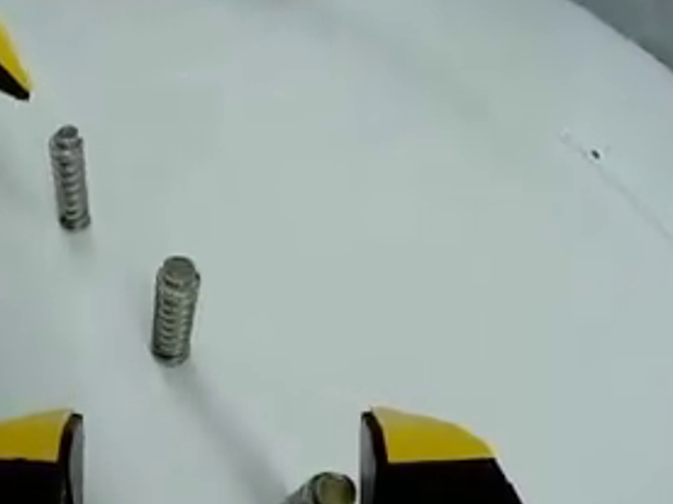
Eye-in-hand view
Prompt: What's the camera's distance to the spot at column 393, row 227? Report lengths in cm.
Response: approximately 29.8 cm

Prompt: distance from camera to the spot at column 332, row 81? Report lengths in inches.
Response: approximately 15.6 in

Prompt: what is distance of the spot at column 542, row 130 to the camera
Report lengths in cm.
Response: approximately 44.8 cm

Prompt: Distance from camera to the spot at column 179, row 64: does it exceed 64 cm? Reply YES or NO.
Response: NO

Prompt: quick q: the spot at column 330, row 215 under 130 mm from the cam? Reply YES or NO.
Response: NO

